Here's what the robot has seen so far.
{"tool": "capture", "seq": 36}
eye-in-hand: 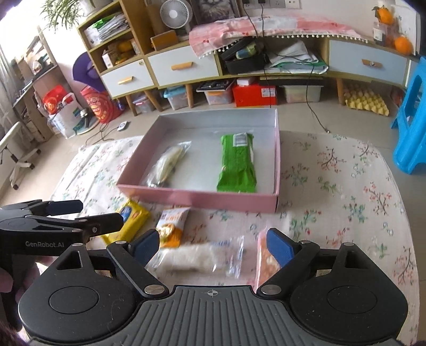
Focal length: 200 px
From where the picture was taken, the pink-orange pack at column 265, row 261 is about nineteen centimetres away.
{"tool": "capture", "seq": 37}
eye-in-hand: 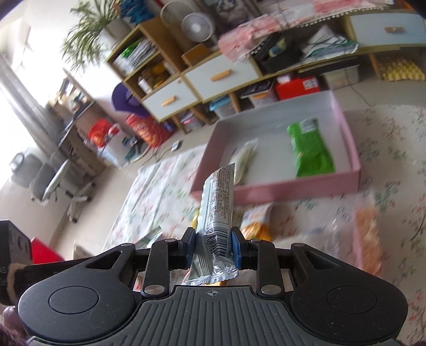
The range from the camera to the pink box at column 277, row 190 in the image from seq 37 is twenty-five centimetres.
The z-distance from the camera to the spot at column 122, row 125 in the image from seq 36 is one hundred twenty-two centimetres.
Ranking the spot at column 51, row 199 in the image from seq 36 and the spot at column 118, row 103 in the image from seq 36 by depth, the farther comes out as the spot at column 118, row 103 in the image from seq 36.
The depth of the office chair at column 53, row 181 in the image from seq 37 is one hundred sixty-one centimetres.
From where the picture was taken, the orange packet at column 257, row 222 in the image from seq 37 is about twenty-five centimetres away.
